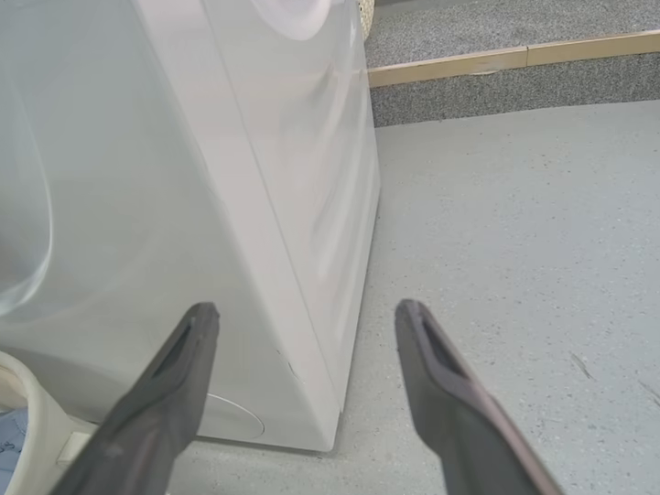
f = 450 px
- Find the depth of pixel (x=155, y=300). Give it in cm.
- 26.6 centimetres
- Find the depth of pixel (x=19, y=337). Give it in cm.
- 33.6 centimetres
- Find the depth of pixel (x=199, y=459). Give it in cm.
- 45.0 centimetres
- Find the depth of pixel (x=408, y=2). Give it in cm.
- 88.2 centimetres
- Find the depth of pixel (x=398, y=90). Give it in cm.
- 75.5 centimetres
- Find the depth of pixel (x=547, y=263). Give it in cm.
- 54.0 centimetres
